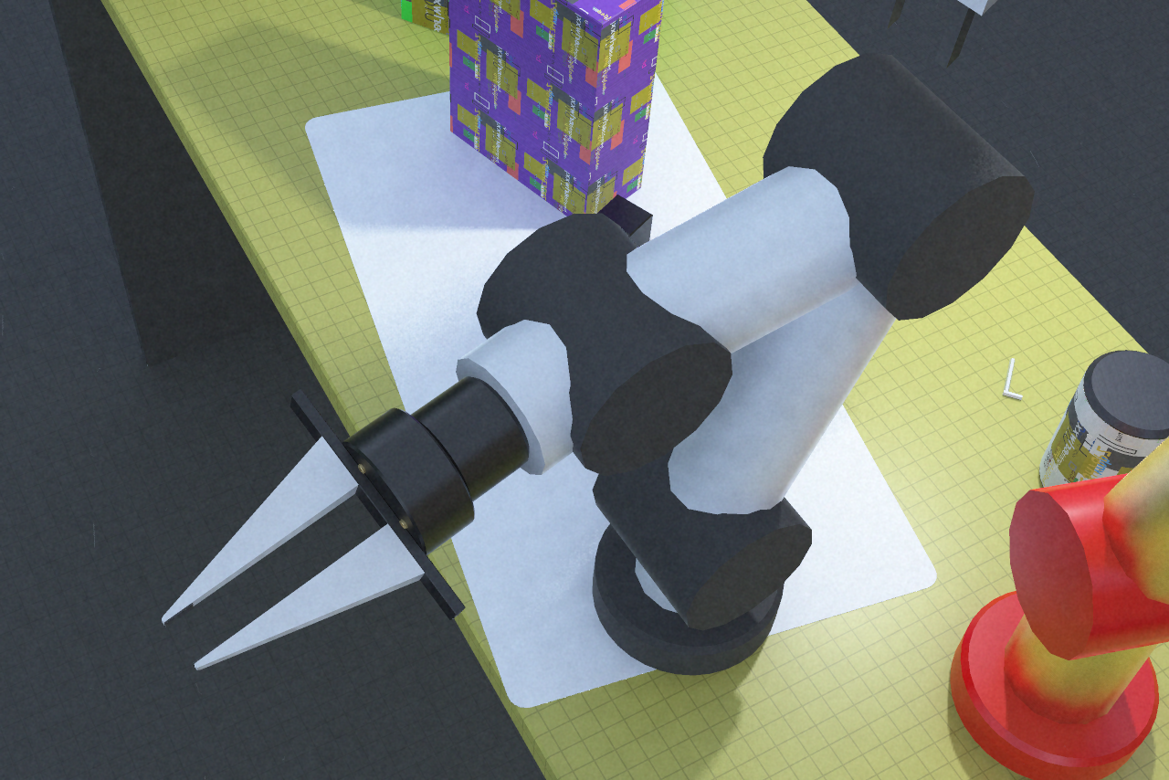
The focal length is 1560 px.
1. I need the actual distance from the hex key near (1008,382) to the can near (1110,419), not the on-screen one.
Around 6.0 inches, point to point.
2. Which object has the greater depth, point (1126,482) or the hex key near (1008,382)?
The hex key near (1008,382) sits farther back.
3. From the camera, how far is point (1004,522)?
Around 42.9 inches.
